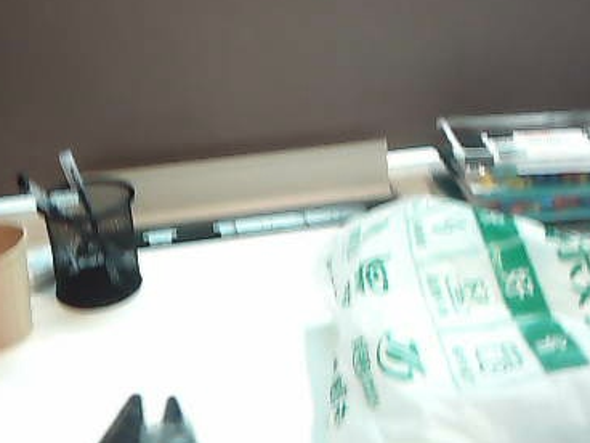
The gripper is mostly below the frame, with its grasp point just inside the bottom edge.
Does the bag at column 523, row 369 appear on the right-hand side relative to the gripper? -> Yes
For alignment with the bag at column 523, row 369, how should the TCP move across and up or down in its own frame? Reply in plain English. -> You'd move 158 millimeters right and 203 millimeters down.
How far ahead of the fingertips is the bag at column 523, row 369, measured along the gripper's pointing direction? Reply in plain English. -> About 200 millimeters, forward only.
